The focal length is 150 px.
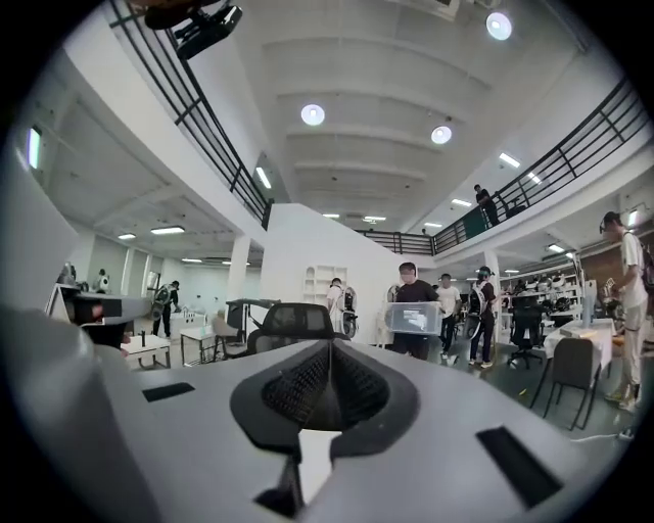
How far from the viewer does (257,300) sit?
7.842ft

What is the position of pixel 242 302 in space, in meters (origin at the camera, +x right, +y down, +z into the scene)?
(-1.423, 0.626, 2.231)

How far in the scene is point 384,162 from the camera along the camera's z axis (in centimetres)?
527.0

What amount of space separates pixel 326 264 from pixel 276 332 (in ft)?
10.046

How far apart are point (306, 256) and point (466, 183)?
6.511m

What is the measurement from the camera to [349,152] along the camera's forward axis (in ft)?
16.459

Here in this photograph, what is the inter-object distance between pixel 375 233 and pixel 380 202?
2407mm

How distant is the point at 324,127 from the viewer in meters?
4.101

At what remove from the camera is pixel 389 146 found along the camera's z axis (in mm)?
4577

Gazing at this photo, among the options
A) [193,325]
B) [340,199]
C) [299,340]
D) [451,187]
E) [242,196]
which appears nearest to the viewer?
[299,340]

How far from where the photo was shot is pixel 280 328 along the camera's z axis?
72.4cm

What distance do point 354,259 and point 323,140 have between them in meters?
4.394

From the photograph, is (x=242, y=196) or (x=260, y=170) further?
(x=260, y=170)

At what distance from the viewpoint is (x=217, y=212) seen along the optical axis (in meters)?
2.134

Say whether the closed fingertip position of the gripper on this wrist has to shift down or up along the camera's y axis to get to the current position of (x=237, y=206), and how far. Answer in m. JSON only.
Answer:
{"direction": "up", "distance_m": 1.144}

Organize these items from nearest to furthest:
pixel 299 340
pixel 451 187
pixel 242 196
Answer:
pixel 299 340 < pixel 242 196 < pixel 451 187

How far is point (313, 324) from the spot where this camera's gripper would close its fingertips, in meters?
0.690

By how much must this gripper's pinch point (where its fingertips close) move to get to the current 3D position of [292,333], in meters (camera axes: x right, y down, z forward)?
(-0.191, 0.299, 0.622)

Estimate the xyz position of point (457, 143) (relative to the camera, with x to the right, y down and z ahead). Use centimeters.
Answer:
(428.6, -412.0, 360.2)

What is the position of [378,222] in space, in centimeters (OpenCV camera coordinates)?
(272.9, -243.3, 871.0)

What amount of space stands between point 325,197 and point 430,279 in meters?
6.072

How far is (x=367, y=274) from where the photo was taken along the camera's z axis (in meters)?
3.747

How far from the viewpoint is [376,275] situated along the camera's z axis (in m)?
3.757

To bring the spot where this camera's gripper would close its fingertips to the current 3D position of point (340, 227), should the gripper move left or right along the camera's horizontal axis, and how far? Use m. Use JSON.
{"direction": "right", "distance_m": 0.242}

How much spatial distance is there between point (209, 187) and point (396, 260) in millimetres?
4234

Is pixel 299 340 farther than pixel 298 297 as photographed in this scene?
No

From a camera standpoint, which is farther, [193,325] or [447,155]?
[447,155]
